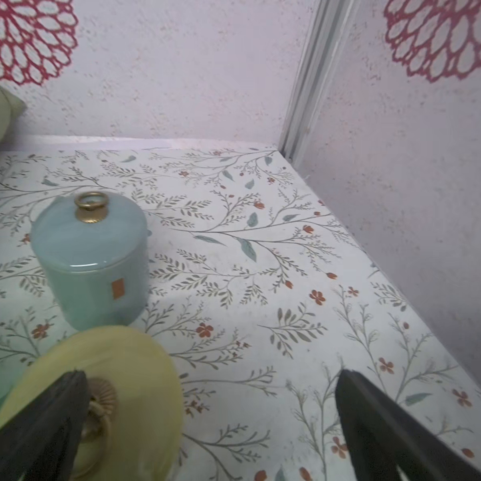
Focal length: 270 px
Fingertips to the blue-grey tea canister located at (90,258): how far, in inches? Roughly is fine.
around 5 in
